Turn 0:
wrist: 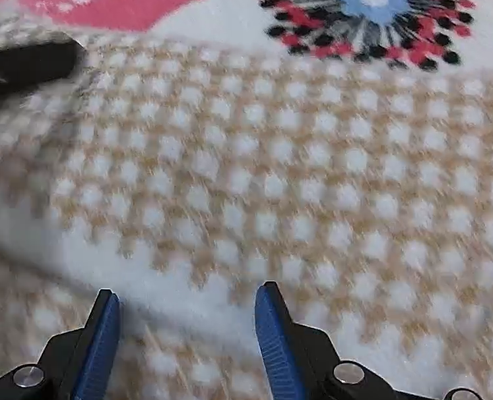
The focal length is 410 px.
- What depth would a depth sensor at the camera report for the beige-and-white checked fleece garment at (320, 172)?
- 5.5in
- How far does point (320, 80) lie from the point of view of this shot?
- 6.3in
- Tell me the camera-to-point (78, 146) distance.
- 6.1in
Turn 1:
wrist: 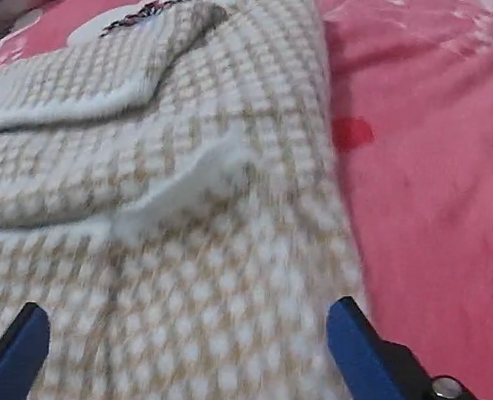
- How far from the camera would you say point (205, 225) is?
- 6.9in
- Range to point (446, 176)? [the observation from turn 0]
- 5.2in
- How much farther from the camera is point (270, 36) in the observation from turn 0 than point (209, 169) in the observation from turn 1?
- 1.2in
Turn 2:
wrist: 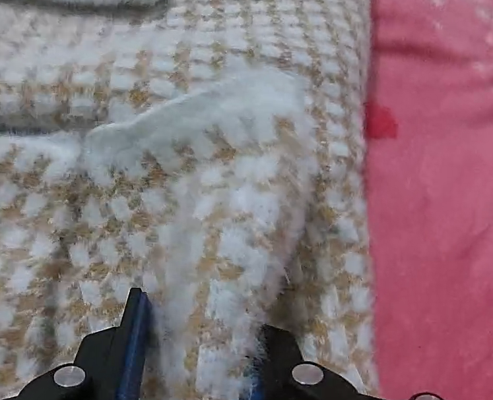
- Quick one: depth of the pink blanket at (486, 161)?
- 7.7in
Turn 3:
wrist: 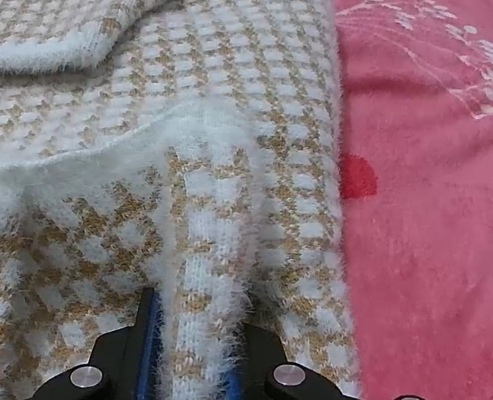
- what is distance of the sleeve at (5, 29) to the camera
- 6.4in
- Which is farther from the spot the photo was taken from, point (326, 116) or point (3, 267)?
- Point (326, 116)
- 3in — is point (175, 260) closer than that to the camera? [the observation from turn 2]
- No
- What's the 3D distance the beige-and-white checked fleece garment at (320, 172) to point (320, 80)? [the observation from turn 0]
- 1.8in
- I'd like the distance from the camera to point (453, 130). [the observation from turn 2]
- 8.1in
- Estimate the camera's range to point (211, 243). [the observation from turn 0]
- 5.2in
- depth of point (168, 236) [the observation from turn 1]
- 6.9in
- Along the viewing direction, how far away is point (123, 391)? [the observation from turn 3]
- 3.0in
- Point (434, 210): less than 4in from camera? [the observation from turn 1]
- No
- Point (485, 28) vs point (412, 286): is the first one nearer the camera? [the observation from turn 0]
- No
